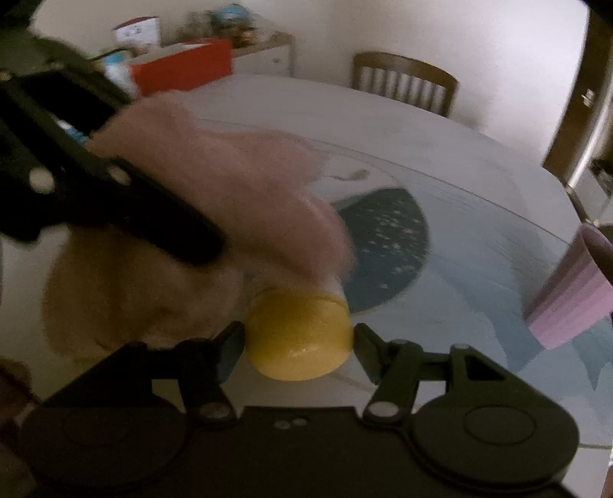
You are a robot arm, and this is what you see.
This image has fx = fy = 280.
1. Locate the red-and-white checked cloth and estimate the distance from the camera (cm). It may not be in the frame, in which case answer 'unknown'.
unknown
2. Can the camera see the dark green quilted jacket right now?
no
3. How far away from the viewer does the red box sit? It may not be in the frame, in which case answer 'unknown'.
Roughly 52.6 centimeters.
